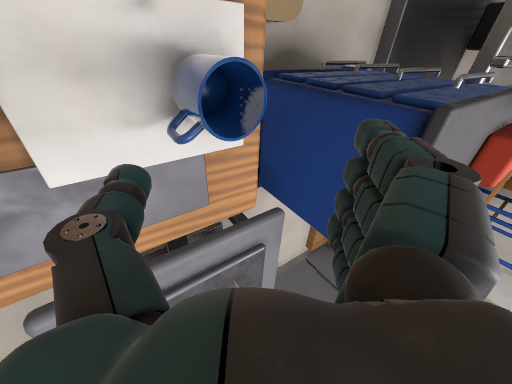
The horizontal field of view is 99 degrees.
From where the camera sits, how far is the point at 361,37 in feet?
5.208

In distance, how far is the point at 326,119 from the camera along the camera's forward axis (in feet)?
2.798

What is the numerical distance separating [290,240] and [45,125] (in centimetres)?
240.2

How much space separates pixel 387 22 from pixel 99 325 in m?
2.285

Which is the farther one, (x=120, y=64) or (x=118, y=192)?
(x=120, y=64)

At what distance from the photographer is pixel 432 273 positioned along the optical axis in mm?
45

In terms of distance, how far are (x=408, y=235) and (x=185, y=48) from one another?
321mm

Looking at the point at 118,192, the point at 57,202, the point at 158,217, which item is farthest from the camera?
the point at 158,217

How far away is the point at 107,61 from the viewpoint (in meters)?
0.240

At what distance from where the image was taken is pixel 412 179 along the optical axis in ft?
0.245

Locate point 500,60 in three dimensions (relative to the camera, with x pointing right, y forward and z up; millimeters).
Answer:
(1412, 1258, 760)

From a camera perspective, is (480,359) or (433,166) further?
(433,166)

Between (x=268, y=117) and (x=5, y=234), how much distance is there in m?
1.049

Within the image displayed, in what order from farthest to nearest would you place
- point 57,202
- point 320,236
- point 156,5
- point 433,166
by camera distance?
point 320,236
point 57,202
point 156,5
point 433,166

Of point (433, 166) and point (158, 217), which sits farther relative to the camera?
point (158, 217)

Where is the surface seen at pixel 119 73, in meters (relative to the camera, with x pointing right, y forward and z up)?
(-0.157, 0.251, 0.137)

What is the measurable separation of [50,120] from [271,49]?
1275 millimetres

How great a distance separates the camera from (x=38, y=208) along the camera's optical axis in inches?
10.68

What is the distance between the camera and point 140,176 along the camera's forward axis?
15.6 centimetres

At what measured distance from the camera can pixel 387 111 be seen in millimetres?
669

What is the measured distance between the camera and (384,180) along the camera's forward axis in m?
0.106

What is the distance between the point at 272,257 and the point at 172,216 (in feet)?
2.715

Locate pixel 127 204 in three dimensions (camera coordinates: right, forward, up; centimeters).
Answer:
(-7.5, 12.7, -0.7)
